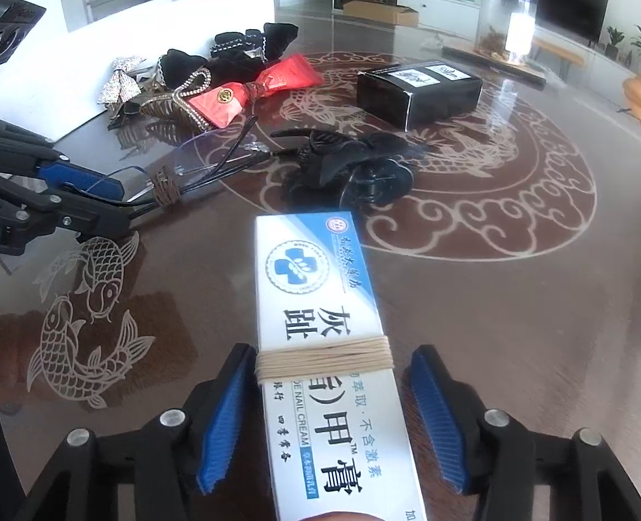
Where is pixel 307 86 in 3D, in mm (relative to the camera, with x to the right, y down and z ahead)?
(-13, -164, 287)

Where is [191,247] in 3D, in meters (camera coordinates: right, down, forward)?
(-0.068, -0.007, 0.169)

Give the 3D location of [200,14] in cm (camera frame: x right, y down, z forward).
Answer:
(-15.5, -31.3, 32.5)

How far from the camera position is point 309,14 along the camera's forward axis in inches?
24.14

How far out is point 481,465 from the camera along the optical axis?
6.1 centimetres

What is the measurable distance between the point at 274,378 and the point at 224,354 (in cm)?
4.2

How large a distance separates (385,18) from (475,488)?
3162mm

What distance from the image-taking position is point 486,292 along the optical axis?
14.6 cm

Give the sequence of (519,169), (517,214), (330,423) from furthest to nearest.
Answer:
(519,169)
(517,214)
(330,423)

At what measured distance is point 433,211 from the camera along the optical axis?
18.2 centimetres

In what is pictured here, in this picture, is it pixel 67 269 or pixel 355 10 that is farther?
pixel 355 10

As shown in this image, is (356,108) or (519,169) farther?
(356,108)

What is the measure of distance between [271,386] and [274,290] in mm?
35

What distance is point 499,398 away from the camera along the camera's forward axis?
0.373 ft

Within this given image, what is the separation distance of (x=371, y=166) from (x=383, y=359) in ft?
0.328

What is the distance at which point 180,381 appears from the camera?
123mm

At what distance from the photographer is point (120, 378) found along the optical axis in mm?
122

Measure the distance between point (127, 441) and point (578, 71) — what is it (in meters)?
2.938

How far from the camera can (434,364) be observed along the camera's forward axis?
100 millimetres

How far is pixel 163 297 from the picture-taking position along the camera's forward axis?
0.489 feet

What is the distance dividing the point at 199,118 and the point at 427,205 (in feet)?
0.583

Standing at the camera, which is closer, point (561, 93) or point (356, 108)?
point (356, 108)

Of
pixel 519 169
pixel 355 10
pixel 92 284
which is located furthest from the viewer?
pixel 355 10
